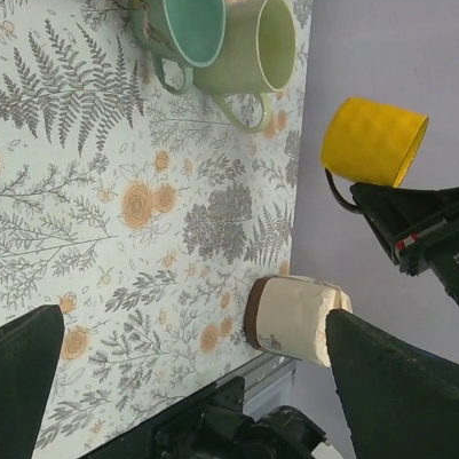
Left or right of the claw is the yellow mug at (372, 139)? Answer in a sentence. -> The lateral correction needed for the yellow mug at (372, 139) is to the right.
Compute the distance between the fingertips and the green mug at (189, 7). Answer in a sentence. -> Measured at the fingertips, my distance to the green mug at (189, 7) is 35.5 centimeters.
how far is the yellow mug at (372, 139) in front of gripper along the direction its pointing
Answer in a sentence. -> Along where the gripper points, the separation between its tips and the yellow mug at (372, 139) is 29.2 centimeters.
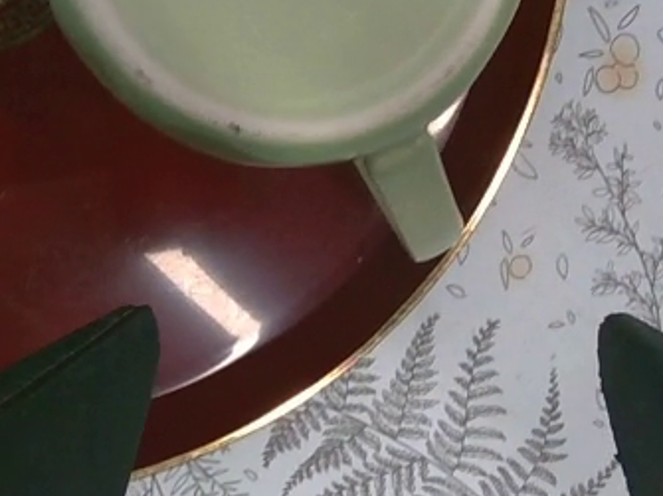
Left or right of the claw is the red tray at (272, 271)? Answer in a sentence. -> The lateral correction needed for the red tray is to the left.
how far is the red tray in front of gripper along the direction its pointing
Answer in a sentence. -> Along where the gripper points, the separation between its tips and the red tray is 5.4 centimeters.
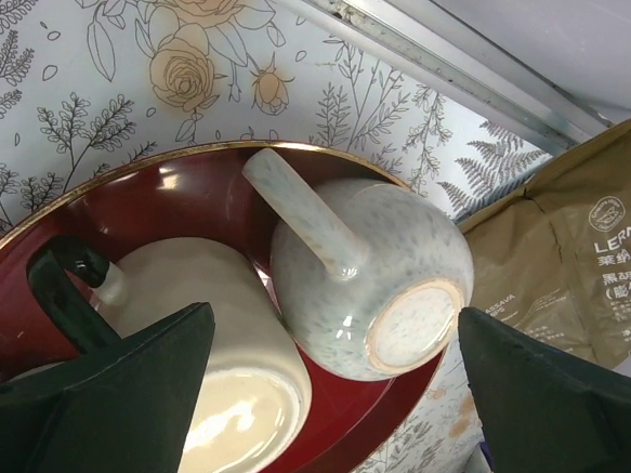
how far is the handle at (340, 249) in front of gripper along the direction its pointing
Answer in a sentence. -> Along where the gripper points, the separation between its tips and the handle at (340, 249) is 2.6 centimeters.
